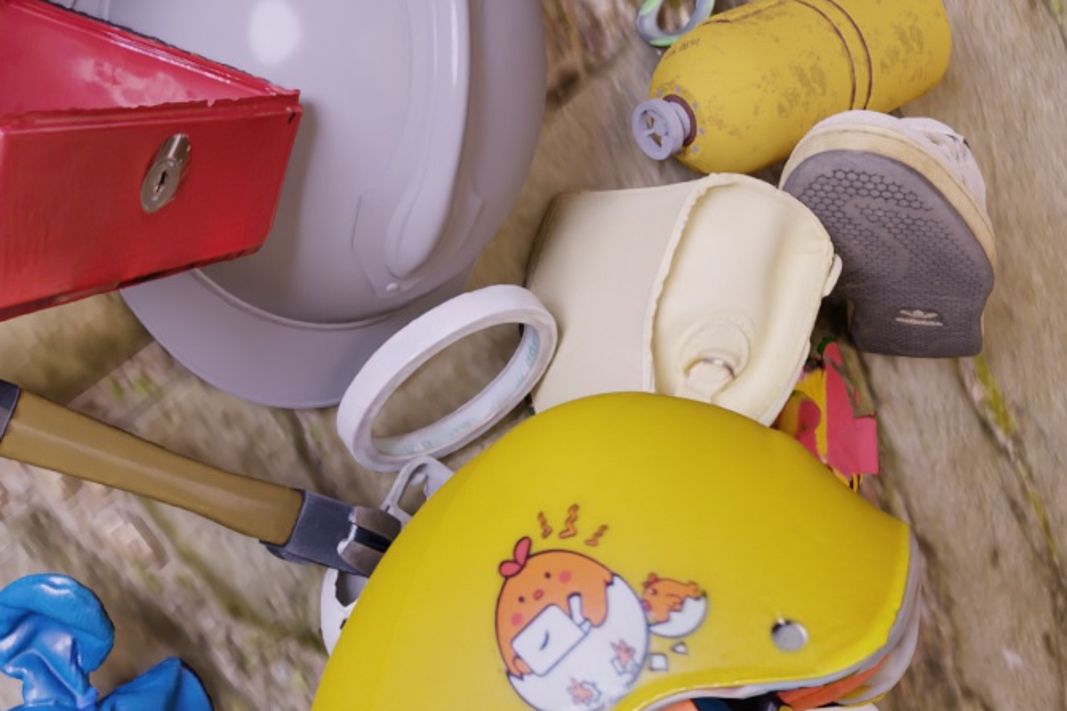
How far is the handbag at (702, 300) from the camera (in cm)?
60.1
